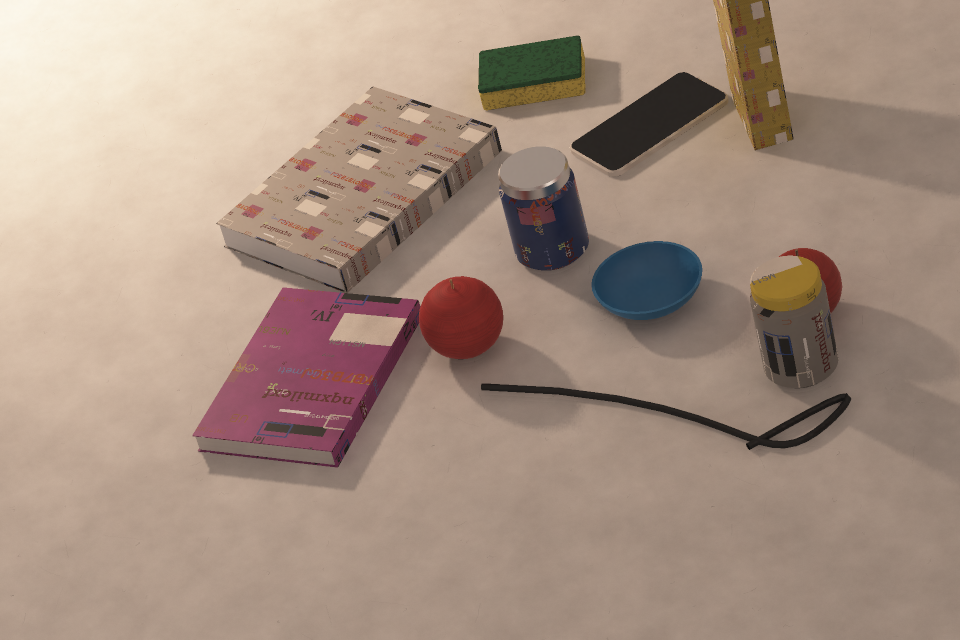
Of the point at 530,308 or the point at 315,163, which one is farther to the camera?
the point at 315,163

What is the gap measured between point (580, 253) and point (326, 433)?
325 millimetres

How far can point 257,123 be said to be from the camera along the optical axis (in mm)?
3422

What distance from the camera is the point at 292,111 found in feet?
11.240

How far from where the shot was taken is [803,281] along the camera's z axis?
9.421 feet

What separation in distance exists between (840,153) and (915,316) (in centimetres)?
26.6

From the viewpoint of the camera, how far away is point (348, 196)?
10.623 ft

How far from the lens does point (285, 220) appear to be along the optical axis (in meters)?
3.229

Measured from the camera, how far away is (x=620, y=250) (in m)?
3.089

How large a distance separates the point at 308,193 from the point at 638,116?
0.342 meters

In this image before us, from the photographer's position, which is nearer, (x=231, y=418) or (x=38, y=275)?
(x=231, y=418)

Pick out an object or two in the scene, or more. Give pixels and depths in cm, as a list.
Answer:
- phone (648, 124): 326.5 cm

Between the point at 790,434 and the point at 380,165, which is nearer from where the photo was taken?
the point at 790,434

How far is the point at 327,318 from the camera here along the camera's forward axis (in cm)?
311.3

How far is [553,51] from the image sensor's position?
11.025ft

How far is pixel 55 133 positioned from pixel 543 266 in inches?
25.56

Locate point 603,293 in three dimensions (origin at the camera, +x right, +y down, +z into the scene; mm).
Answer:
(117, -25, 3065)

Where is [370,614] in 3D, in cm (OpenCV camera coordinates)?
(-9.5, 25.6, 281.9)
